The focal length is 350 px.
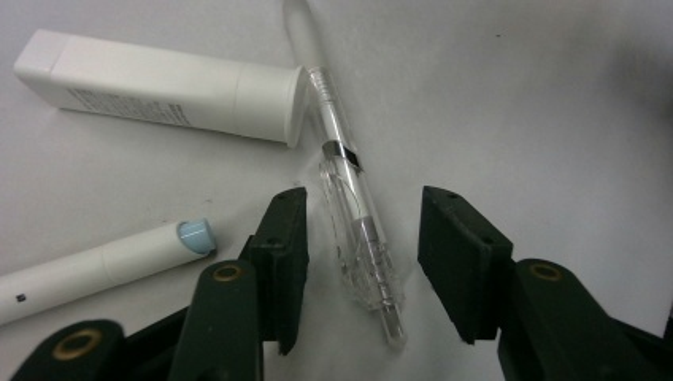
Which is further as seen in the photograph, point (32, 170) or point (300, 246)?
point (32, 170)

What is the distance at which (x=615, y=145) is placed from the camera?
0.461 ft

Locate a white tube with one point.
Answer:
(159, 88)

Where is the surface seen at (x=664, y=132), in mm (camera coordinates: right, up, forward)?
(139, 25, 145)

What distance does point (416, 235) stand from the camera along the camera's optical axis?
0.119 meters

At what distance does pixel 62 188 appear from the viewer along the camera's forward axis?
11.4 cm

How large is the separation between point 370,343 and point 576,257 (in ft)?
0.262

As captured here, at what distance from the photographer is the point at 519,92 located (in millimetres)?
146

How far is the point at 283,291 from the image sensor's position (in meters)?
0.069

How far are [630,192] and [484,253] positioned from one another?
0.108 meters

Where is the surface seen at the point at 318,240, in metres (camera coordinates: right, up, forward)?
(-0.006, -0.017, 0.115)

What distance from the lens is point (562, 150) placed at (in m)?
0.138

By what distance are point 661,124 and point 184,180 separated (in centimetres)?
19.5

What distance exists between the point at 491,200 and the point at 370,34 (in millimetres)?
87

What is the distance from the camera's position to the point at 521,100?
14.5cm

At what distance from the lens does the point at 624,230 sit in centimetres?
12.6

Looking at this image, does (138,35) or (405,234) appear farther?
(138,35)

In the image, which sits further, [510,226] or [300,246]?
[510,226]

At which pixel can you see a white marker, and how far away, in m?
(102, 265), 0.096 m

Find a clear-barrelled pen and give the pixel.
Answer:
[357, 230]
